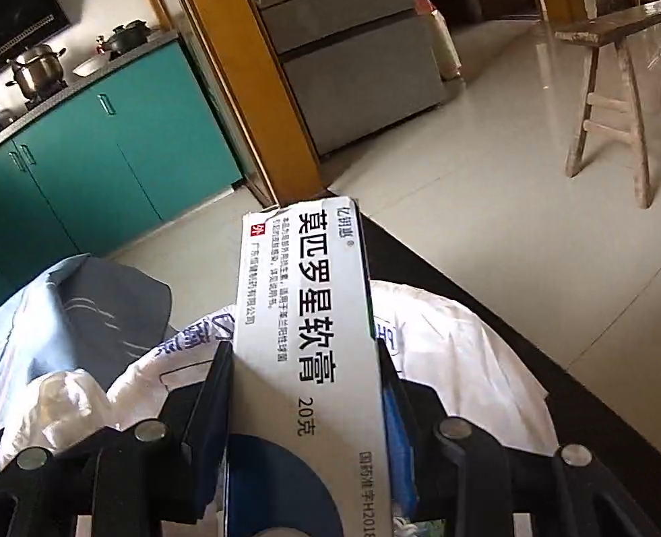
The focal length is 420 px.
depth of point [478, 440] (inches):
3
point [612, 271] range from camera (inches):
30
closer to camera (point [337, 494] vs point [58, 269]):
point [337, 494]
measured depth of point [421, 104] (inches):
72
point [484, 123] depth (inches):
63
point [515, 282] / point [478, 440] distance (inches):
35
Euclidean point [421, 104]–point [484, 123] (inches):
14
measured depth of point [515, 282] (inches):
34
